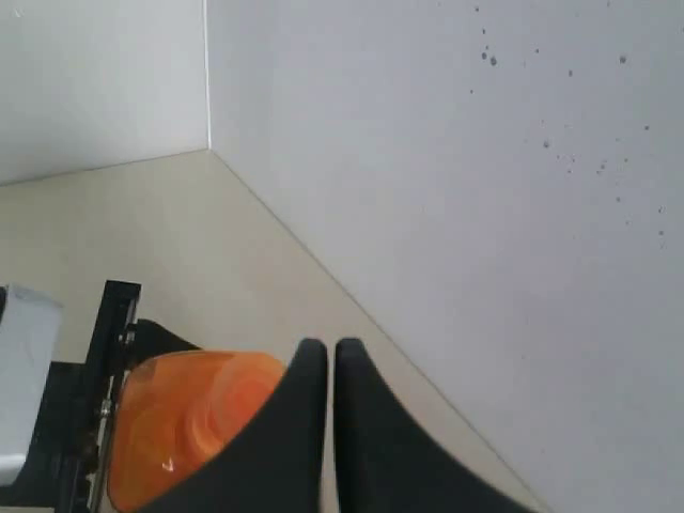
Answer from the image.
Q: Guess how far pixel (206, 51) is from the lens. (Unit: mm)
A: Around 836mm.
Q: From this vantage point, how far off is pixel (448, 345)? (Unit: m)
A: About 0.520m.
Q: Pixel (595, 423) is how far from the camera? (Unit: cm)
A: Maybe 39.6cm.
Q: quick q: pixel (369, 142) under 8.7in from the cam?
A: No
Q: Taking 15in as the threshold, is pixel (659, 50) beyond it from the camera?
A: No
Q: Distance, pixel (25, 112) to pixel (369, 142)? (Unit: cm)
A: Somewhere around 50.0cm.
